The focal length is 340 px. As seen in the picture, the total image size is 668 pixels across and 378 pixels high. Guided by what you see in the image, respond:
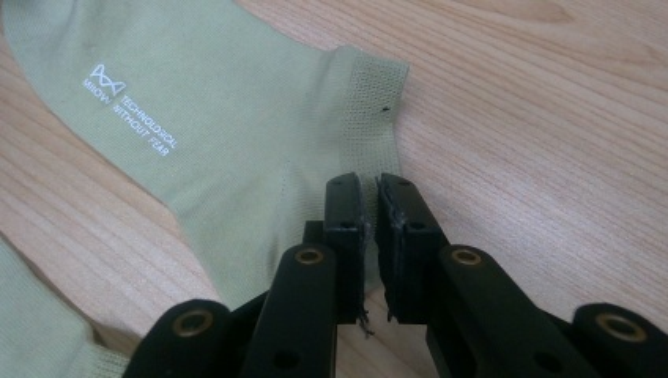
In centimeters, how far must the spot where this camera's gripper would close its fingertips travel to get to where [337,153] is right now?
2.2

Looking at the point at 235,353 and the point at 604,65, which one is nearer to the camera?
the point at 235,353

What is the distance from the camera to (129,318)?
11.1 cm

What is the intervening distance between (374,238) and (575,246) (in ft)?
0.227

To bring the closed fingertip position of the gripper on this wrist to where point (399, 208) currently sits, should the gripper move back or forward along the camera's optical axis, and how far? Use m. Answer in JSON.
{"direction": "back", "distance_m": 0.030}

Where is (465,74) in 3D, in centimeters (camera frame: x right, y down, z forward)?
(5.0, -4.3, 12.7)

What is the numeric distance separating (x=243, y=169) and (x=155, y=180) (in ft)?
0.106

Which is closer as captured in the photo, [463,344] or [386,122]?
[463,344]

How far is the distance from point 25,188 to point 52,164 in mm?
12

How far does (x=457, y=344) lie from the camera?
6.6cm

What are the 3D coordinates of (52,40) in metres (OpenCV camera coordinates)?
(-0.113, -0.061, 0.138)

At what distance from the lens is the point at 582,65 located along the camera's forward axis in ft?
0.414

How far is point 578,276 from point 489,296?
7.0cm

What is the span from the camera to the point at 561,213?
0.371 ft

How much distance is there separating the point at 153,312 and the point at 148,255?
1.9 centimetres

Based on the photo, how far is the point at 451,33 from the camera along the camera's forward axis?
0.430 feet

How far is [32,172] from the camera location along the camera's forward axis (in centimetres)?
12.5

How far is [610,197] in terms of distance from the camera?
114 mm

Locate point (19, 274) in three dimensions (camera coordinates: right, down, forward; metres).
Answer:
(-0.106, 0.029, 0.115)

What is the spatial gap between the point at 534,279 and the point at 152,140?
0.458 feet

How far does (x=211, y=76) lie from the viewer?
0.130 meters

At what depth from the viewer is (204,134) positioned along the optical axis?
124 millimetres

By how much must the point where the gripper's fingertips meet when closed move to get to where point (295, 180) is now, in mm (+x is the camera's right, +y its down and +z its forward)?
(-22, -12, 6)

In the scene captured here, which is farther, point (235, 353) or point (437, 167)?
point (437, 167)

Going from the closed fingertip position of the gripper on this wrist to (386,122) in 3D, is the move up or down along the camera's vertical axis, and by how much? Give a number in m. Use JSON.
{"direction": "up", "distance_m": 0.032}
